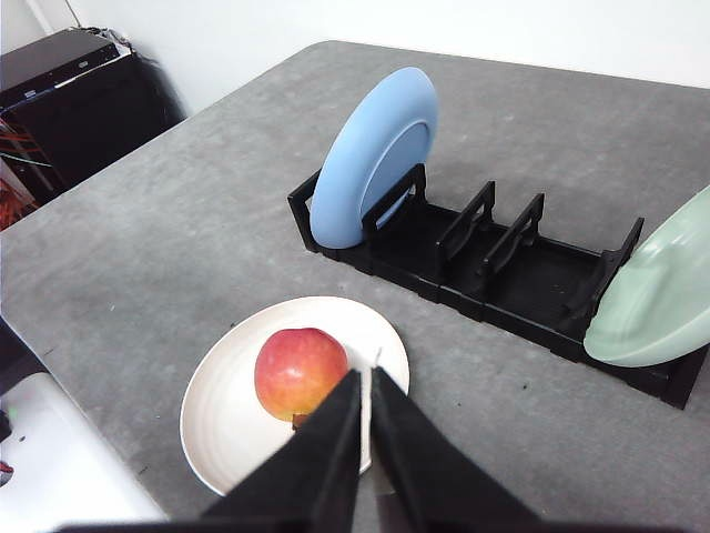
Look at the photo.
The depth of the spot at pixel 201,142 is 85.0 cm.
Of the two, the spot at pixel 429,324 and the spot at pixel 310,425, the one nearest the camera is the spot at pixel 310,425.
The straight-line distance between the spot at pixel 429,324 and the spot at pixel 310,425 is 39.5 cm.
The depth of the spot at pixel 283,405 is 39.2 cm.
